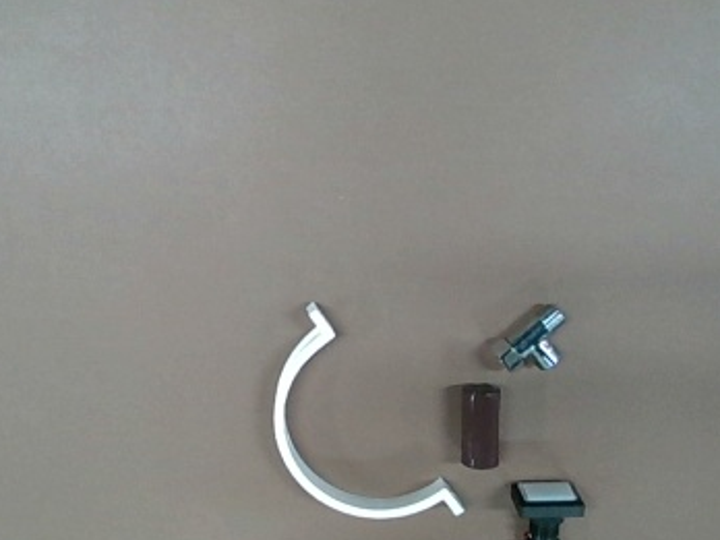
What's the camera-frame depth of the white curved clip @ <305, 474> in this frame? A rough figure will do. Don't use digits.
Six hundred eleven millimetres
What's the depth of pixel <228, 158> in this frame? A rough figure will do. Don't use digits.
Five hundred ninety-four millimetres
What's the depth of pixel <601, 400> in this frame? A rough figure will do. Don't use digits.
Six hundred thirty-eight millimetres
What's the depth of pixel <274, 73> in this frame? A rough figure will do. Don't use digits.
Five hundred eighty-eight millimetres
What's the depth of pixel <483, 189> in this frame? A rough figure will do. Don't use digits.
Six hundred nine millimetres
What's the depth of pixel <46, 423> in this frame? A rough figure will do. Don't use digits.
Six hundred eleven millimetres
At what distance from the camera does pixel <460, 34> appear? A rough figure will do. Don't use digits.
Five hundred ninety-three millimetres
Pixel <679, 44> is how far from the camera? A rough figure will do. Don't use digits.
Six hundred five millimetres
